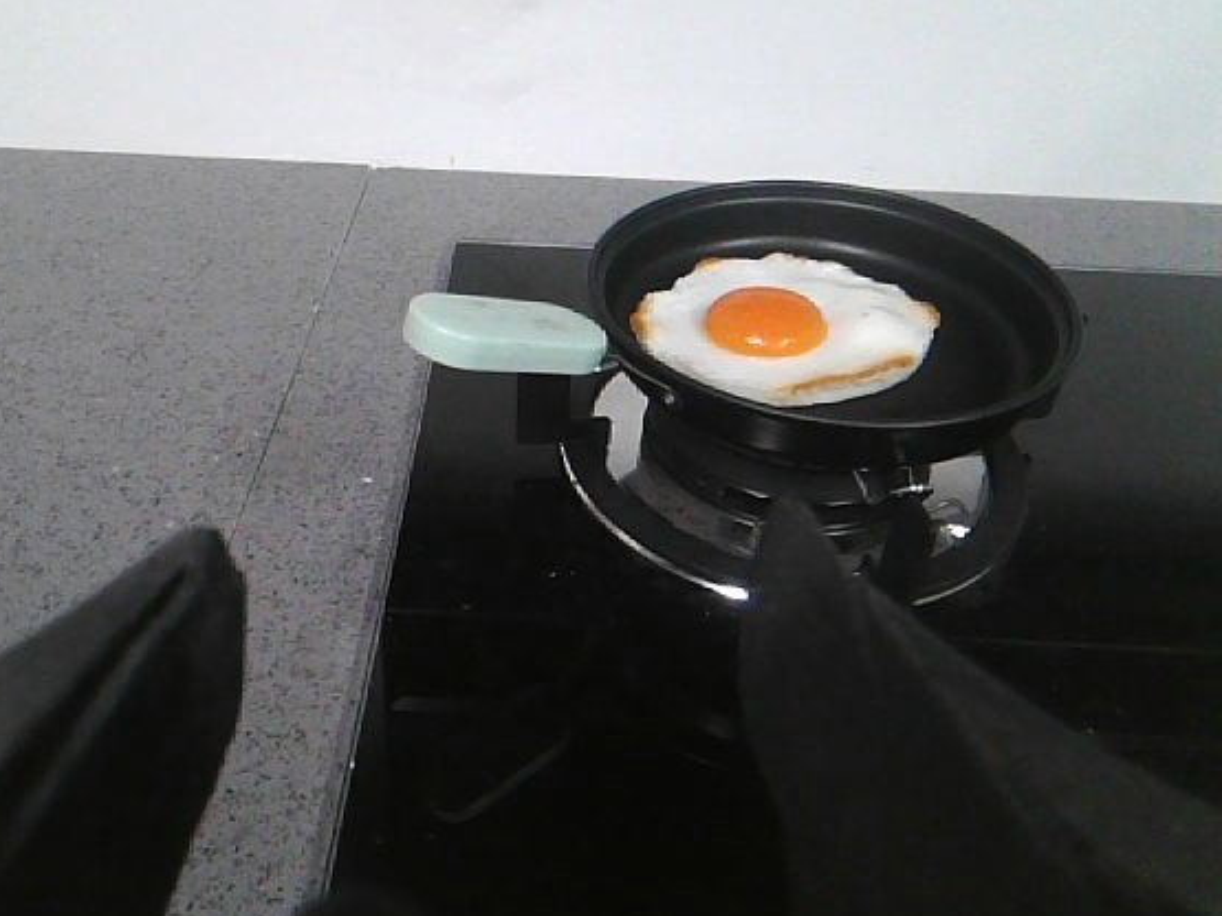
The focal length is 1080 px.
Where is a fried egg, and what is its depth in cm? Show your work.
Location: (782, 322)
Edges: (643, 300), (921, 358)
Apparent size = sqrt((921 - 643)^2 + (358 - 300)^2) = 284 px
Actual size: about 9.9 cm
Depth = focal length * actual size / apparent size = 1080 * 9.9 / 284 = 37.6 cm
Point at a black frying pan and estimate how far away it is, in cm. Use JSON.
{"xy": [1013, 320], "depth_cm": 39.0}
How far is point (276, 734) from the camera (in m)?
0.325
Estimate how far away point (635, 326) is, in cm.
39.0
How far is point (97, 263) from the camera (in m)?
0.557
